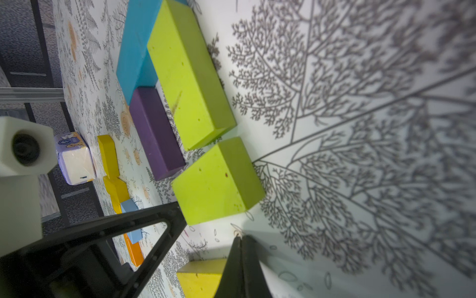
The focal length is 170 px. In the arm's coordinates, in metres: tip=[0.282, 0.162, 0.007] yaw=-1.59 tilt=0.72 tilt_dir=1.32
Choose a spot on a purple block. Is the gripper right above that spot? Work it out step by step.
Purple block: at (146, 108)
Where the gripper would land: (245, 241)
Error right in the picture ≈ -0.081 m
Error up in the picture ≈ 0.067 m
Picture right, in the arm's axes = (cos(yaw), sin(yaw)) = (cos(-1.59), sin(-1.59)) = (-0.019, -1.000)
Picture up, in the arm's axes = (-sin(yaw), cos(yaw)) = (1.000, -0.019)
Move = error right * picture right + error up * picture up = -0.081 * (-0.019, -1.000) + 0.067 * (1.000, -0.019) = (0.069, 0.080) m
New position = tip + move = (0.282, 0.162) + (0.069, 0.080) = (0.351, 0.242) m
Length of the move = sqrt(0.069^2 + 0.080^2) = 0.106 m
Lined up (within 0.02 m)? 0.106 >= 0.02, so no
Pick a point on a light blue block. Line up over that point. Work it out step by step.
Light blue block: at (136, 73)
Where the gripper would land: (245, 241)
Error right in the picture ≈ -0.082 m
Error up in the picture ≈ 0.087 m
Picture right, in the arm's axes = (cos(yaw), sin(yaw)) = (cos(-1.59), sin(-1.59)) = (-0.019, -1.000)
Picture up, in the arm's axes = (-sin(yaw), cos(yaw)) = (1.000, -0.019)
Move = error right * picture right + error up * picture up = -0.082 * (-0.019, -1.000) + 0.087 * (1.000, -0.019) = (0.089, 0.080) m
New position = tip + move = (0.282, 0.162) + (0.089, 0.080) = (0.371, 0.242) m
Length of the move = sqrt(0.089^2 + 0.080^2) = 0.120 m
Lined up to begin with (within 0.02 m)? 0.120 >= 0.02, so no
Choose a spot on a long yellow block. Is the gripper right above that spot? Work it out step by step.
Long yellow block: at (104, 140)
Where the gripper would land: (245, 241)
Error right in the picture ≈ -0.267 m
Error up in the picture ≈ 0.012 m
Picture right, in the arm's axes = (cos(yaw), sin(yaw)) = (cos(-1.59), sin(-1.59)) = (-0.019, -1.000)
Picture up, in the arm's axes = (-sin(yaw), cos(yaw)) = (1.000, -0.019)
Move = error right * picture right + error up * picture up = -0.267 * (-0.019, -1.000) + 0.012 * (1.000, -0.019) = (0.017, 0.267) m
New position = tip + move = (0.282, 0.162) + (0.017, 0.267) = (0.299, 0.429) m
Length of the move = sqrt(0.017^2 + 0.267^2) = 0.268 m
Lined up (within 0.02 m)? 0.268 >= 0.02, so no
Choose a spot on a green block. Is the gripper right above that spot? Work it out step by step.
Green block: at (217, 188)
Where the gripper would land: (245, 241)
Error right in the picture ≈ -0.005 m
Error up in the picture ≈ 0.038 m
Picture right, in the arm's axes = (cos(yaw), sin(yaw)) = (cos(-1.59), sin(-1.59)) = (-0.019, -1.000)
Picture up, in the arm's axes = (-sin(yaw), cos(yaw)) = (1.000, -0.019)
Move = error right * picture right + error up * picture up = -0.005 * (-0.019, -1.000) + 0.038 * (1.000, -0.019) = (0.038, 0.004) m
New position = tip + move = (0.282, 0.162) + (0.038, 0.004) = (0.320, 0.166) m
Length of the move = sqrt(0.038^2 + 0.004^2) = 0.038 m
Lined up (within 0.02 m)? 0.038 >= 0.02, so no
